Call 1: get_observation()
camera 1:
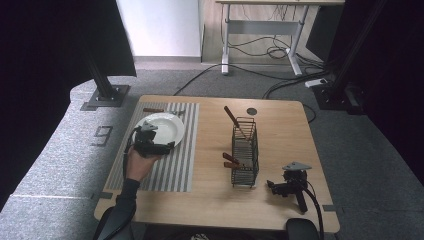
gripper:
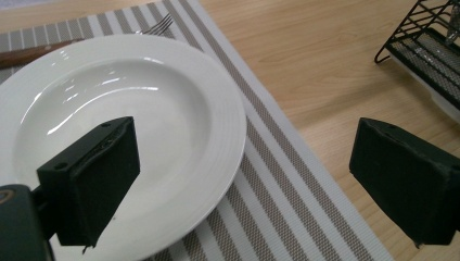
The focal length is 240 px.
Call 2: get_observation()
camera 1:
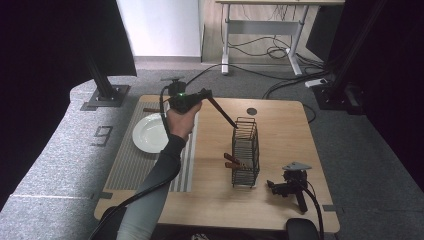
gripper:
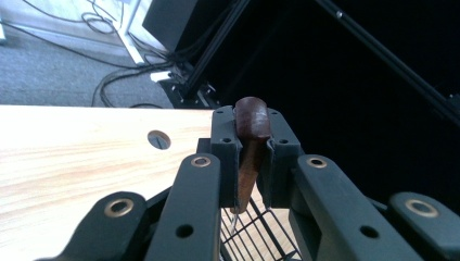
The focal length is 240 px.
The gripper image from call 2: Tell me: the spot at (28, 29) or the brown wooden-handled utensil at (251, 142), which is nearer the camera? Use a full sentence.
Between the spot at (28, 29) and the brown wooden-handled utensil at (251, 142), the lens is nearest to the brown wooden-handled utensil at (251, 142).

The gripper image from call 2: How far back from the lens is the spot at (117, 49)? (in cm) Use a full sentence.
The spot at (117, 49) lies at roughly 174.7cm from the camera.

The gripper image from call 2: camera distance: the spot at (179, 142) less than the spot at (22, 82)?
Yes.

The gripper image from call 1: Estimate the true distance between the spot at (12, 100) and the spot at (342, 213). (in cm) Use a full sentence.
The real-world distance between the spot at (12, 100) and the spot at (342, 213) is approximately 29.0cm.

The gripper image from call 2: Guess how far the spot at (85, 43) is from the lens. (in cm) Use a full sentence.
The range from the camera to the spot at (85, 43) is 158.1cm.

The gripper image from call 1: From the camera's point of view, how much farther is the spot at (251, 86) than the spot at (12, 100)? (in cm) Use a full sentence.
The distance from the camera to the spot at (251, 86) exceeds that to the spot at (12, 100) by 7.1cm.

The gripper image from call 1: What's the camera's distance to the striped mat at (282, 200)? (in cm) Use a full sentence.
The striped mat at (282, 200) sits 19.9cm from the camera.

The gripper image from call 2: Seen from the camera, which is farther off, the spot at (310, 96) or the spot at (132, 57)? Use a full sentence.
From the camera's viewpoint, the farther of the spot at (310, 96) and the spot at (132, 57) is the spot at (132, 57).

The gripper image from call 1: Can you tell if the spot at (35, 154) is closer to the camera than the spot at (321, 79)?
Yes.

